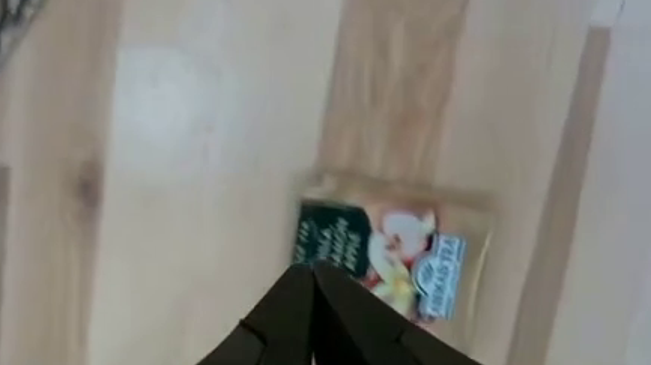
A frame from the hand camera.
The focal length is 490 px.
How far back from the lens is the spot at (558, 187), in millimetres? 199 millimetres
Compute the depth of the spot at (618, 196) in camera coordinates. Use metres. 0.200 metres
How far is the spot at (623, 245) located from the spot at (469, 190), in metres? 0.063 metres
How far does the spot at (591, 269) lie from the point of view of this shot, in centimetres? 20.3 centimetres
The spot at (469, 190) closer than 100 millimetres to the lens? No
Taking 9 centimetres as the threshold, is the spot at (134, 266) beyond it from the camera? Yes
